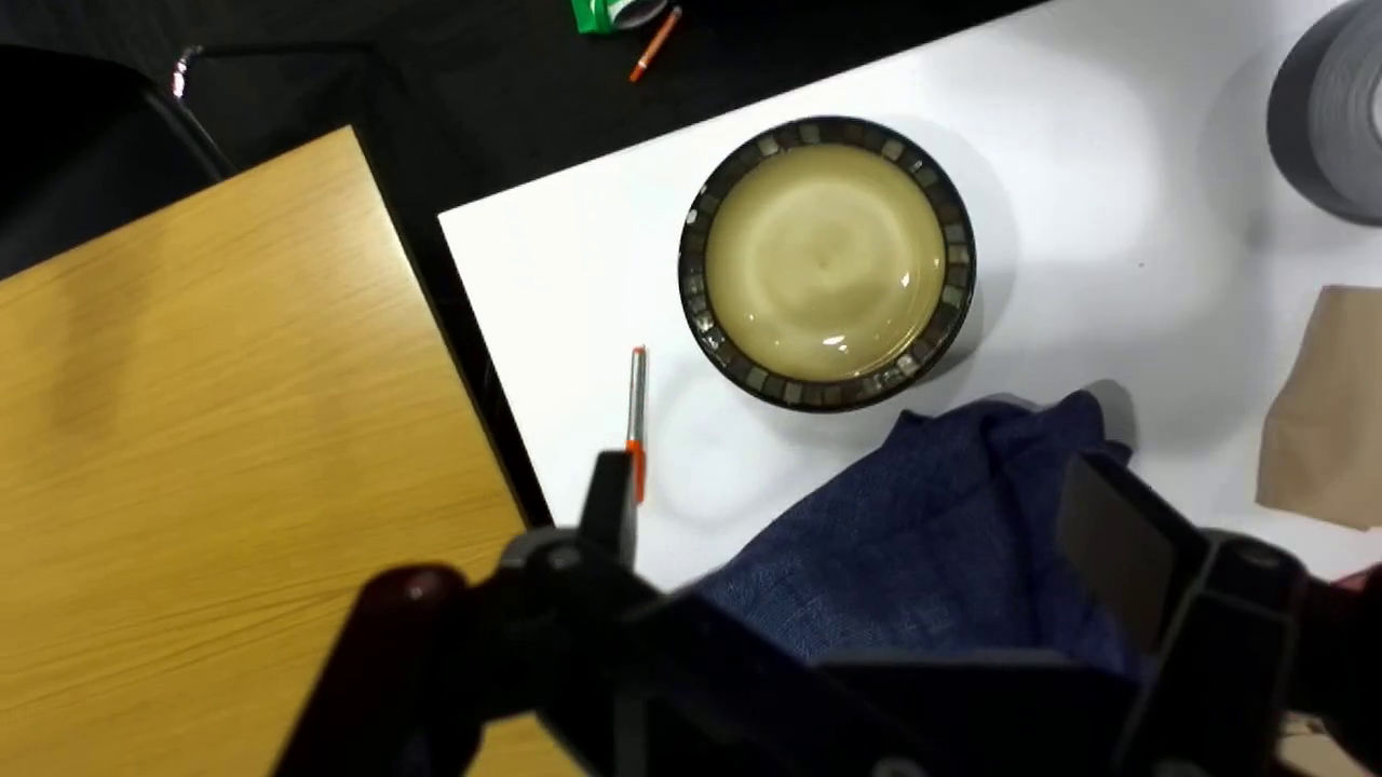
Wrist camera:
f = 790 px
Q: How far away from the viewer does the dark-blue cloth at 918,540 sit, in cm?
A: 60.1 centimetres
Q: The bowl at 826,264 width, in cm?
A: 20.6 centimetres
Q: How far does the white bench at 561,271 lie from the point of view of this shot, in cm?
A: 61.9 centimetres
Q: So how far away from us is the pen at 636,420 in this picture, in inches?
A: 25.3 inches
